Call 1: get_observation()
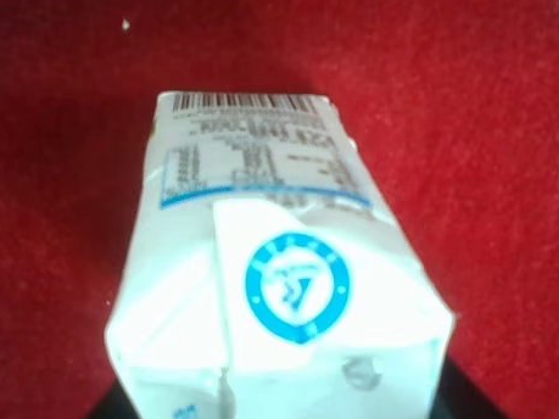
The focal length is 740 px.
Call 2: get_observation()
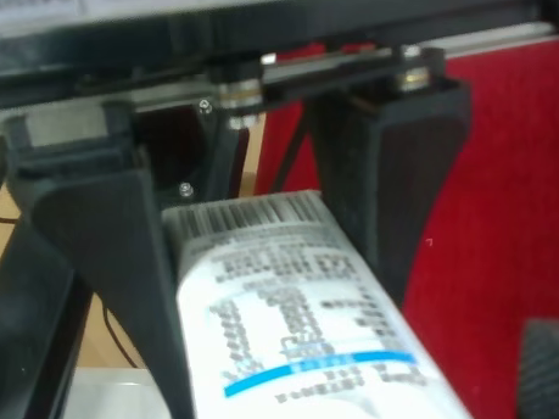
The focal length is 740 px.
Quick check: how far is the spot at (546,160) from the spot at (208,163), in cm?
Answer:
17.2
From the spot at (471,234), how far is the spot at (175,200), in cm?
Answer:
15.6
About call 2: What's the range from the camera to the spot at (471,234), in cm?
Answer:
39.4
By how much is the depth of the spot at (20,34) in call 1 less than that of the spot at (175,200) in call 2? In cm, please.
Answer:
19.6
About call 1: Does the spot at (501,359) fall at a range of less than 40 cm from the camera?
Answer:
Yes
